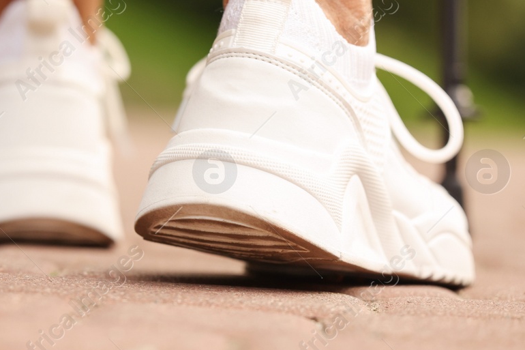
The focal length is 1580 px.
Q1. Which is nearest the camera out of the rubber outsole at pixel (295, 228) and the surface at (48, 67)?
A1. the rubber outsole at pixel (295, 228)

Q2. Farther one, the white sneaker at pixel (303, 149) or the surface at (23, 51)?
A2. the surface at (23, 51)

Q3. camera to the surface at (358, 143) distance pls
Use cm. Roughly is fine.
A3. 64 centimeters

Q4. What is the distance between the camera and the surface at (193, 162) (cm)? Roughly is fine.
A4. 62 centimeters

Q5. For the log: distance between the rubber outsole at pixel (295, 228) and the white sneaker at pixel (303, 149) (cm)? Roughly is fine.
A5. 3 centimeters

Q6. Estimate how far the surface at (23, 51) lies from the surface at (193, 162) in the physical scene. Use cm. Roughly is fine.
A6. 20 centimeters

